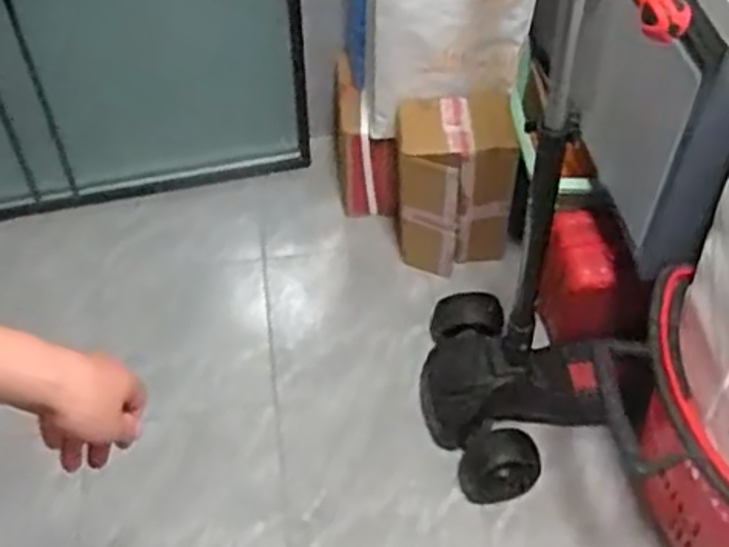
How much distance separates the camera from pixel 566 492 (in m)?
1.423

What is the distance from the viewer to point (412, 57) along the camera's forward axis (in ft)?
4.507

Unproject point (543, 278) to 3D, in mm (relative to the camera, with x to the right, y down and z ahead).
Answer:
(312, 6, 1492)

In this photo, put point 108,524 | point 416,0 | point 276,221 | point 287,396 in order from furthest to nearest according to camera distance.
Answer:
1. point 276,221
2. point 287,396
3. point 108,524
4. point 416,0

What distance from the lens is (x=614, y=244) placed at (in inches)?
53.97

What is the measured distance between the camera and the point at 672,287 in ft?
3.952

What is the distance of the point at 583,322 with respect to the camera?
1457mm

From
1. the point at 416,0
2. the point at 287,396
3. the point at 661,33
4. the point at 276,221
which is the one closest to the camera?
the point at 661,33

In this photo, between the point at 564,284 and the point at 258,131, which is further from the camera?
the point at 258,131

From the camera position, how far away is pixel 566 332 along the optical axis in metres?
1.480

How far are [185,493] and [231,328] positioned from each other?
0.306 metres

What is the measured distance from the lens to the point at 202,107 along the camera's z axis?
168.4cm

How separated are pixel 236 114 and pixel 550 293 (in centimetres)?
69.8

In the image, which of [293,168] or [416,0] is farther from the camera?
[293,168]

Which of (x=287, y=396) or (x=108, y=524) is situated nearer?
(x=108, y=524)

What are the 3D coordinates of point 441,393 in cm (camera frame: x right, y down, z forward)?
(12.7, 18.9, 142.4)

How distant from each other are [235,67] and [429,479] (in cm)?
82.9

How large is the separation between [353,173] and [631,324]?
1.998 ft

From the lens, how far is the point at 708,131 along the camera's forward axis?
1.048 m

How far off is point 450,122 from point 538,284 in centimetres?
33.5

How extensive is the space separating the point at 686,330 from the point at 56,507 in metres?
0.969

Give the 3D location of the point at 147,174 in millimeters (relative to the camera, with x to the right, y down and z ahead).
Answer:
(-426, -199, 1718)

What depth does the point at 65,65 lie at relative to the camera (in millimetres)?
1651
